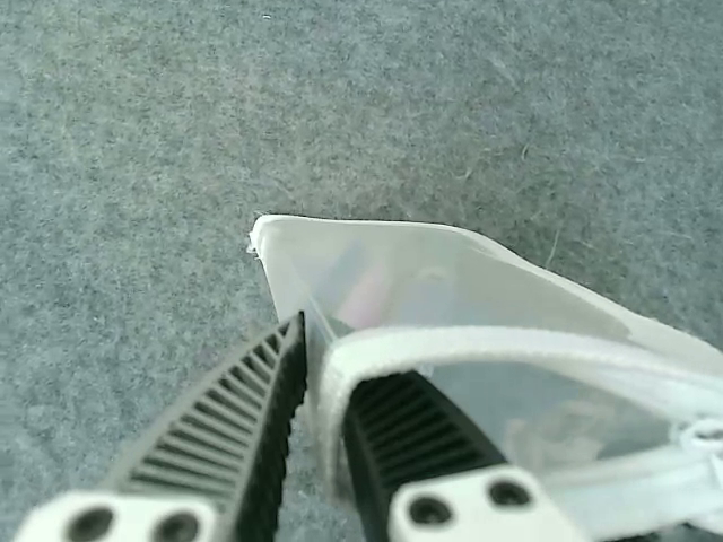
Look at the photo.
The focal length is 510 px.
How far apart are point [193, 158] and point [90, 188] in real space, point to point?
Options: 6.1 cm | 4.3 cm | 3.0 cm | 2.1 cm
6.1 cm
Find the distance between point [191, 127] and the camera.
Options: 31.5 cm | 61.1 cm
31.5 cm
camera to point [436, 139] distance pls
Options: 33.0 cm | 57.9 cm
33.0 cm
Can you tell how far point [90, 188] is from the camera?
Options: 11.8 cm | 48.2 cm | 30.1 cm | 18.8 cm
30.1 cm
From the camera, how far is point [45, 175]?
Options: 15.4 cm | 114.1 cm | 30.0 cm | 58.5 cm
30.0 cm
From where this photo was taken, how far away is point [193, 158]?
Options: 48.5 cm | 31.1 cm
31.1 cm
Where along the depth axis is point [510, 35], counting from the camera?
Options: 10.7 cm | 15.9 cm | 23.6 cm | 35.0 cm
35.0 cm
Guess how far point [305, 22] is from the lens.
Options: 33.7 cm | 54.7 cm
33.7 cm
